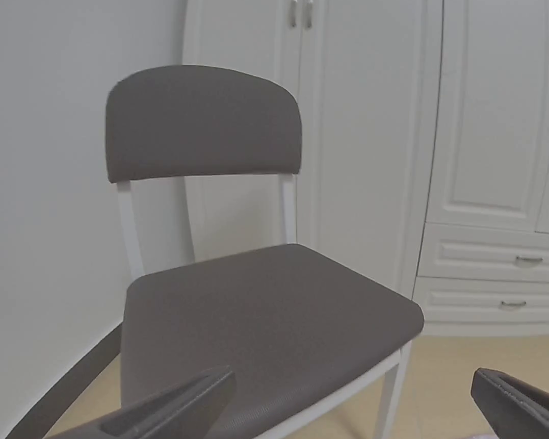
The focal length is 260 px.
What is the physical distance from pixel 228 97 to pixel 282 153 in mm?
157

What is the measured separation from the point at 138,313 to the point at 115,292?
2.137 ft

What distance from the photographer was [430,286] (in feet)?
2.468

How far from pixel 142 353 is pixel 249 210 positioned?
62.5 cm

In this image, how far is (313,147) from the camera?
0.764m

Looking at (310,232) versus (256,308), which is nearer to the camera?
(256,308)

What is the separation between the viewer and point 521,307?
647 millimetres

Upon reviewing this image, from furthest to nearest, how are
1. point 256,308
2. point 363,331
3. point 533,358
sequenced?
point 533,358, point 256,308, point 363,331

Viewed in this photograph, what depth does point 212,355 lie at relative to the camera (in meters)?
0.276

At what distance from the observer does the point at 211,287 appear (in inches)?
16.67

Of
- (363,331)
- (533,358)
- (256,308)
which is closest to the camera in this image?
(363,331)

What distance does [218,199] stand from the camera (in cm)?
89.7

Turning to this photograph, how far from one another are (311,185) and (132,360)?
2.126ft

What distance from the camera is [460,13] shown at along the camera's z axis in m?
0.517

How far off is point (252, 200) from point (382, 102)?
49.2cm

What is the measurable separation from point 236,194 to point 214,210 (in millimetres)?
100

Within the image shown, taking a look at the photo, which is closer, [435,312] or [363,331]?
[363,331]

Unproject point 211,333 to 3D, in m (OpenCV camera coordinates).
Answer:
(-0.082, 0.136, 0.312)

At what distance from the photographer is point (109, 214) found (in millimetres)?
872

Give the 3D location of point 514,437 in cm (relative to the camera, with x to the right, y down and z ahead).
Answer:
(6.4, 6.3, 3.8)

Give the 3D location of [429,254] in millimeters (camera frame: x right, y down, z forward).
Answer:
(482, 105, 724)

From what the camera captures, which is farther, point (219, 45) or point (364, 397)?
point (219, 45)

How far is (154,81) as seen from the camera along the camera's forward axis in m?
0.441
